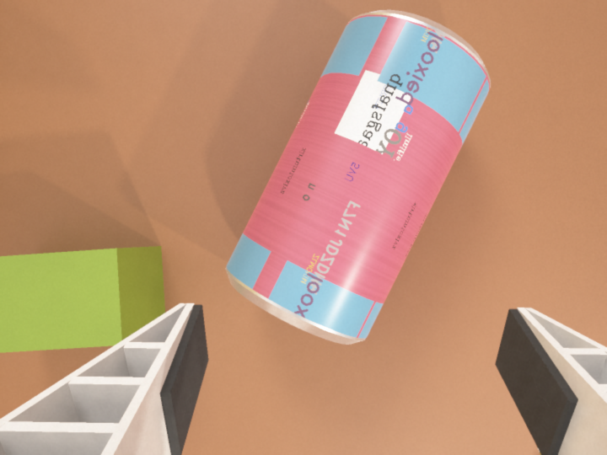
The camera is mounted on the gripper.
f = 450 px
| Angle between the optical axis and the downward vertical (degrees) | 3 deg |
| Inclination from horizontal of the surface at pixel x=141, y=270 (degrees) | 90 deg |
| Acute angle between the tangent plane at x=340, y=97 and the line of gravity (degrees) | 55 deg |
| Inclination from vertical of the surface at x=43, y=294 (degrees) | 90 deg |
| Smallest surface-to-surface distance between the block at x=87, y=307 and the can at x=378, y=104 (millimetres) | 40mm |
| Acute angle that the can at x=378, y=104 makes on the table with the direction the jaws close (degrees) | 64 deg |
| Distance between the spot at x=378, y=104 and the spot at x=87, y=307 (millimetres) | 136mm |
